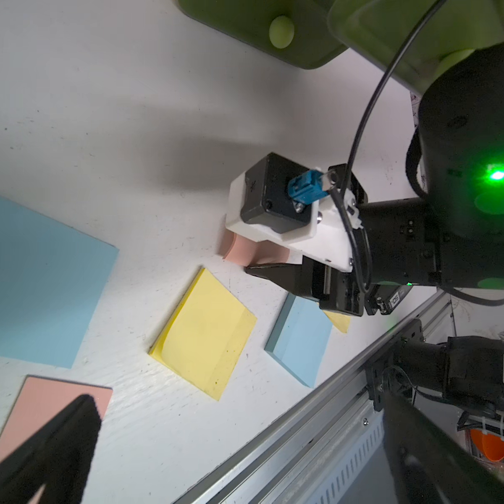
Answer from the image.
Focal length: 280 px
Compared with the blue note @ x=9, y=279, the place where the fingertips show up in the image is lower.
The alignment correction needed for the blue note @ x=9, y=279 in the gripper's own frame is 5.3 inches to the left and 0.0 inches up.
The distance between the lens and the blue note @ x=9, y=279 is 6.3 inches.
